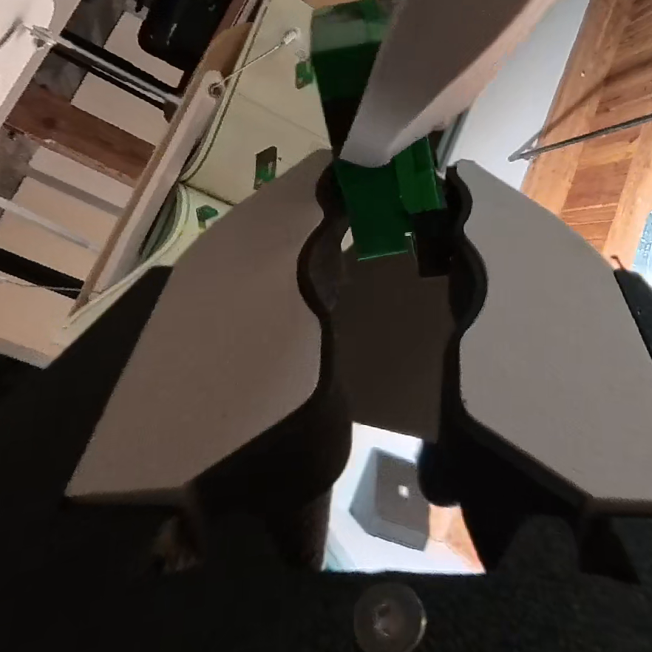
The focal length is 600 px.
Which one is more distant from the lens: the surface at (536, 463) or the surface at (576, 95)?
[A] the surface at (536, 463)
[B] the surface at (576, 95)
[B] the surface at (576, 95)
Which one is more distant from the lens: the surface at (473, 403) or the surface at (397, 207)?
[A] the surface at (473, 403)
[B] the surface at (397, 207)
[B] the surface at (397, 207)
Which one is more distant from the lens: the surface at (63, 469) or the surface at (383, 454)?
[A] the surface at (383, 454)
[B] the surface at (63, 469)
[A] the surface at (383, 454)
Depth to the surface at (420, 106), please.
[A] 7 cm
[B] 4 cm
[A] 7 cm
How far is the surface at (536, 463) from the surface at (63, 469)?
[A] 3 cm
[B] 8 cm
[C] 2 cm
[D] 5 cm
[D] 5 cm
